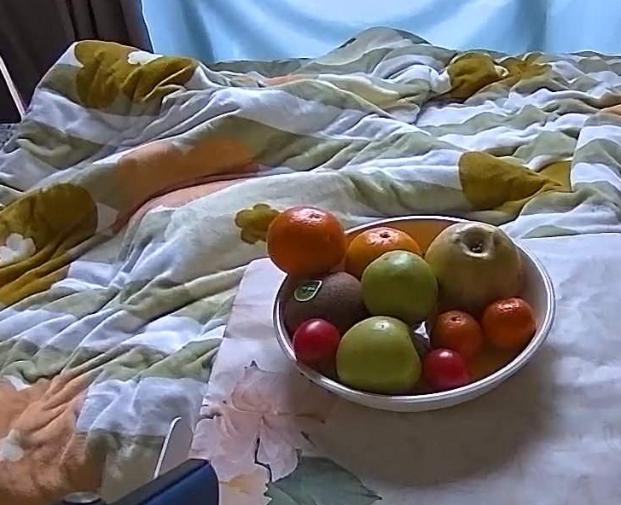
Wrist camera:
What is the depth value of the spot at pixel 261,241? Measure in centimeters. It's about 88.1cm away.
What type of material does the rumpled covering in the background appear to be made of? It appears to be made of a soft, plush fabric.
What is the Euclidean distance between the spot at pixel 495,130 and the kiwi at 327,298? Measure in centimeters. They're about 75.5cm apart.
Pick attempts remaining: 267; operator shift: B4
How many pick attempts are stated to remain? There are 267 pick attempts remaining.
Depth estimate for the kiwi at 327,298, please. Measure in centimeters. Its depth is about 42.7cm.
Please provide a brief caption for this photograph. Bowl of assorted fruit beside a rumpled blanket
Which has more distance from the camera: the rumpled striped blanket at 96,252 or the big yellow-brown pear at 473,259? The rumpled striped blanket, it's more distant.
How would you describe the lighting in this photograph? The scene is lit by soft, rather dim light that appears to come from the curtained area at the back.
